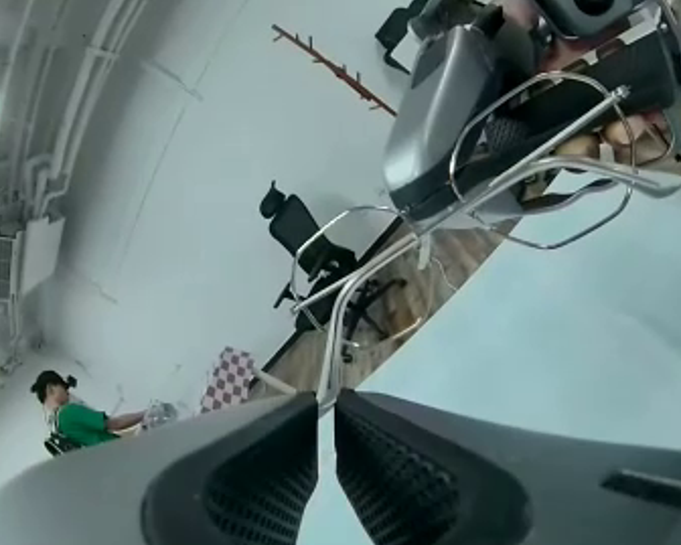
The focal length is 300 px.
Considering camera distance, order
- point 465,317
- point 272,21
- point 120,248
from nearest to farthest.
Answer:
point 465,317 < point 272,21 < point 120,248

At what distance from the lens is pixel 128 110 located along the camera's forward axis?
2143 millimetres

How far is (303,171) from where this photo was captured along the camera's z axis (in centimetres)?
245.3

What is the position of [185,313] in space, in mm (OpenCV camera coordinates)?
(-1614, 446, 2984)

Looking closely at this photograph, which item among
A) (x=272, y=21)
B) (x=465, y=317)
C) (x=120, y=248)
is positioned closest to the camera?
(x=465, y=317)

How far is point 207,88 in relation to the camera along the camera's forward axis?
6.985 ft

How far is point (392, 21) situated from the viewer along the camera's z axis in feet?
5.721

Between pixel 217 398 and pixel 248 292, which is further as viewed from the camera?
pixel 248 292

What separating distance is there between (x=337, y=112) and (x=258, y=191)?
94.0cm

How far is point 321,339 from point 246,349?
3.235 ft

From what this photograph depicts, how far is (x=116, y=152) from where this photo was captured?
229.2 centimetres

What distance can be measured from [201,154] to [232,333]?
181.1 centimetres

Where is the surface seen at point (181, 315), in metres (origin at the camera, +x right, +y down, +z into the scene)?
(-1.668, 0.472, 2.995)

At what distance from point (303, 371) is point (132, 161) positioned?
2.463 meters

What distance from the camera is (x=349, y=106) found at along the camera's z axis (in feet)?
7.347

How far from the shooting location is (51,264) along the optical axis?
8.101ft

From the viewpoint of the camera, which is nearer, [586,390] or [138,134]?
[586,390]

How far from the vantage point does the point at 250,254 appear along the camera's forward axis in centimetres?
274.3

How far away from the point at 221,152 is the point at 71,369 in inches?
144.09

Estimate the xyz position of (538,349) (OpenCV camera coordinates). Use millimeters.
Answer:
(217, 87, 307)

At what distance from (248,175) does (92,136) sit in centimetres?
162.5

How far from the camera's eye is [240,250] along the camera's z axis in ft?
8.940

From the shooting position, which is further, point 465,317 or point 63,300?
point 63,300
